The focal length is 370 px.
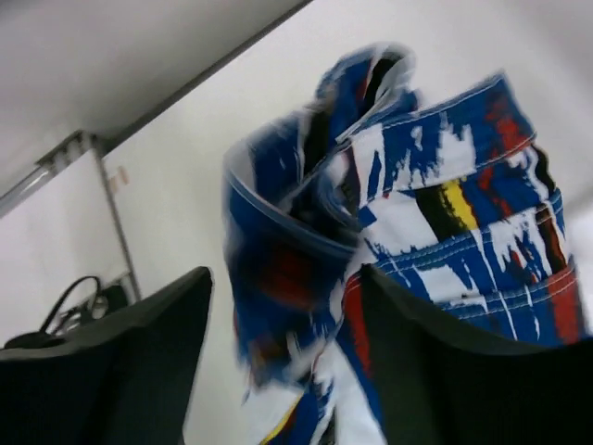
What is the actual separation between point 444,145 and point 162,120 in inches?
12.98

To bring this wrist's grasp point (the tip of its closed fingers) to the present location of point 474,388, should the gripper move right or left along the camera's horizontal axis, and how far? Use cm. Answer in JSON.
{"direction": "right", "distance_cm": 3.1}

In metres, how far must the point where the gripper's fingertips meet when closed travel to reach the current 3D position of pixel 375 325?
0.044

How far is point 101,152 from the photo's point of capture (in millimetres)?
490

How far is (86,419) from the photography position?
0.208 ft

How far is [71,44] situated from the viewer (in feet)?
1.297

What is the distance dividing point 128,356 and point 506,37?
1.224 feet

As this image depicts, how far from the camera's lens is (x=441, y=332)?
7.8 cm

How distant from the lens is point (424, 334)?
0.077 meters

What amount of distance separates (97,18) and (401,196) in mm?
362

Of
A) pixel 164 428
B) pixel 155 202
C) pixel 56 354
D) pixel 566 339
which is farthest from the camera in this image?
pixel 155 202

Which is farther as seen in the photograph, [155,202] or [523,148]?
[155,202]

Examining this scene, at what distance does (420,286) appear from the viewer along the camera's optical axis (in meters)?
0.299

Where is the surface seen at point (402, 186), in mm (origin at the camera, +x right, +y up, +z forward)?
(89, 33, 313)

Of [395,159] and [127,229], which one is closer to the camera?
[395,159]

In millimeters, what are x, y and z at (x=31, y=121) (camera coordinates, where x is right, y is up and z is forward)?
(-345, 134, 469)

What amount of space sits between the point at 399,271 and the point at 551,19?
9.67 inches

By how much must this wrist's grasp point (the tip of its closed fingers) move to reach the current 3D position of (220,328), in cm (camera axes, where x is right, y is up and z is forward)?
(-7.4, -8.6, 22.4)

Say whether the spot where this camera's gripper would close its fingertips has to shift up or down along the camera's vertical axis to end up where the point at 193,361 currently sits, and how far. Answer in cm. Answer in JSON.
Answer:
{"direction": "down", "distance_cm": 2.6}

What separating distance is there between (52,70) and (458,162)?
44.8cm

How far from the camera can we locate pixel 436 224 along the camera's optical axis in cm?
30.1

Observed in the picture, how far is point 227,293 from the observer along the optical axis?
0.377 metres

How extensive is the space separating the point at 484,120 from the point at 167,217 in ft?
1.106

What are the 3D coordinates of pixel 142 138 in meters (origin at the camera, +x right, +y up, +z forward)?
(-0.196, 0.109, 0.457)

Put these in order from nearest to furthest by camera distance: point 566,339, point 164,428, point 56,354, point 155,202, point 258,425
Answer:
point 56,354 < point 164,428 < point 566,339 < point 258,425 < point 155,202

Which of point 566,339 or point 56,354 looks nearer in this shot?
point 56,354

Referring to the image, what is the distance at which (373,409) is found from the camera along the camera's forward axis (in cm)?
30.3
